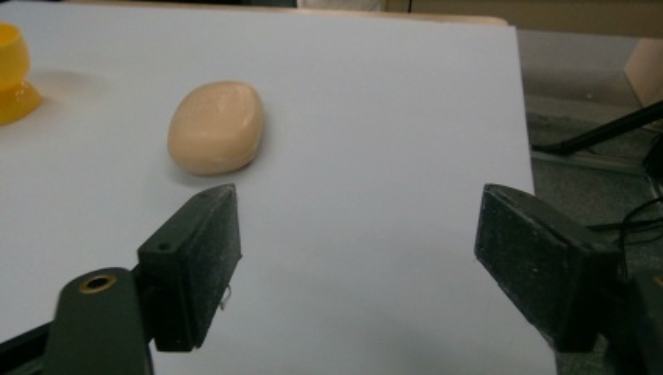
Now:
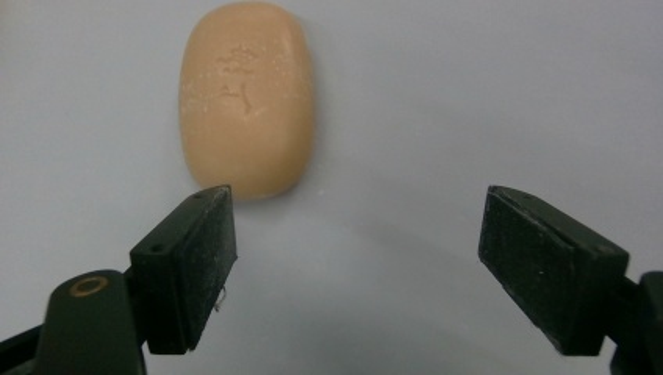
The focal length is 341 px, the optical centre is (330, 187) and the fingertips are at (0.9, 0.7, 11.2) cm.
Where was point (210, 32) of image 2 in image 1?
[198, 92]
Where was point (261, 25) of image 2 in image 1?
[233, 86]
